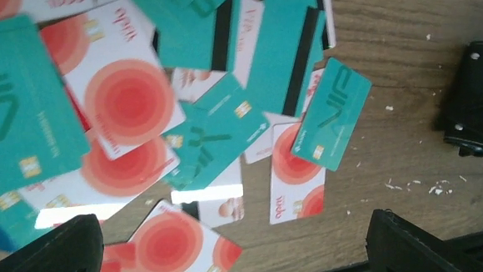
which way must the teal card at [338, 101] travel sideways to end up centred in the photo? left
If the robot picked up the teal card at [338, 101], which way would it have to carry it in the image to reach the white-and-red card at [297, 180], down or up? down
